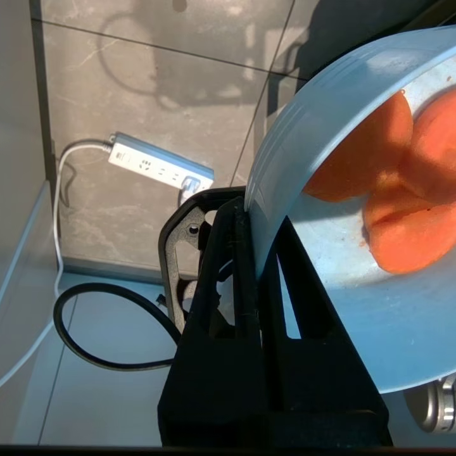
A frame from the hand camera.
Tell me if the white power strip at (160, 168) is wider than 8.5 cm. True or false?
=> false
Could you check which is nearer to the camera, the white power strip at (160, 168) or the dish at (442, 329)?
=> the dish
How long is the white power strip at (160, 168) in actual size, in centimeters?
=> about 20.8 cm
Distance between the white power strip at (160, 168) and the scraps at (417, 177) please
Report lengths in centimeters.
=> about 70.8 cm
